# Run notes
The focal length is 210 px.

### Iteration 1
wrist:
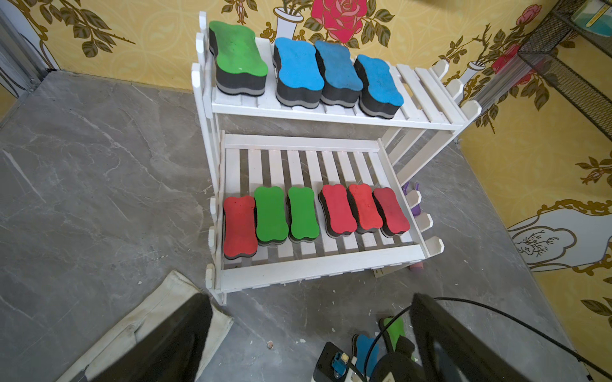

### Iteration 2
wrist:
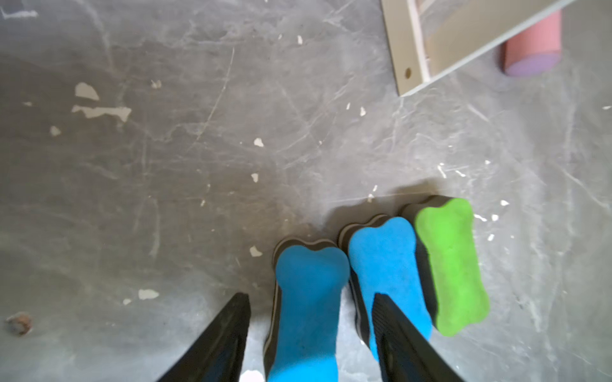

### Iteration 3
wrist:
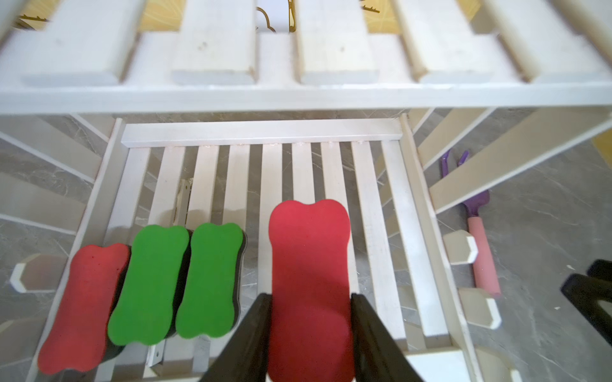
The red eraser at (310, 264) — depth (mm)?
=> 90 mm
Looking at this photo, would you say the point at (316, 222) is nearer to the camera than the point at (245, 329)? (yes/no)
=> No
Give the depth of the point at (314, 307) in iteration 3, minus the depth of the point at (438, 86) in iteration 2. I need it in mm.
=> -58 mm
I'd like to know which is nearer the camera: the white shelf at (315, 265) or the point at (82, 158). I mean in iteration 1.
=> The white shelf at (315, 265)
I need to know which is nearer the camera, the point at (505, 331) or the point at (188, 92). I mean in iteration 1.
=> The point at (505, 331)
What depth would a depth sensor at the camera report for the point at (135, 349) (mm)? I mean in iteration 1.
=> 64 mm
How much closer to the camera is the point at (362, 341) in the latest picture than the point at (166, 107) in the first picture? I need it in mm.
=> 429 mm
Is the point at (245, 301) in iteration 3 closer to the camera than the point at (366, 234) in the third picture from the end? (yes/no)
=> Yes
